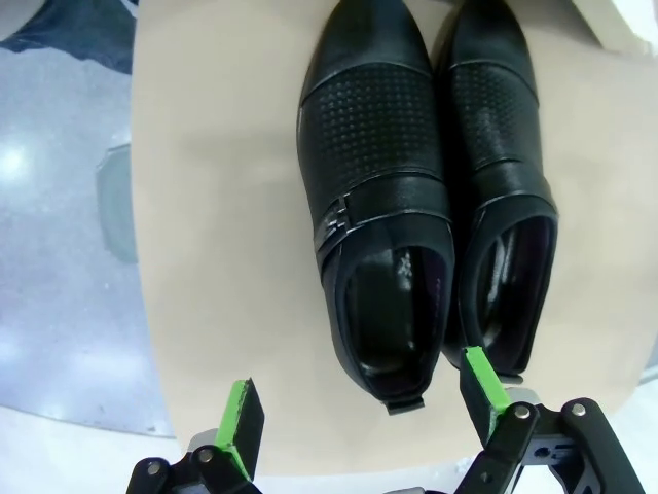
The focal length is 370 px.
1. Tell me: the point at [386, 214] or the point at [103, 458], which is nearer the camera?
the point at [386, 214]
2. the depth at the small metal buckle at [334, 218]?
around 200 mm
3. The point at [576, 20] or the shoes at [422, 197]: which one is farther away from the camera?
the point at [576, 20]
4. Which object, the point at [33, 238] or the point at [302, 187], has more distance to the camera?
the point at [33, 238]
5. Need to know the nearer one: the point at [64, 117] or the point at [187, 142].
the point at [187, 142]
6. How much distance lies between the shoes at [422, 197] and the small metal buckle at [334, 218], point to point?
around 48 mm
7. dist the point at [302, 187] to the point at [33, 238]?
around 1293 mm
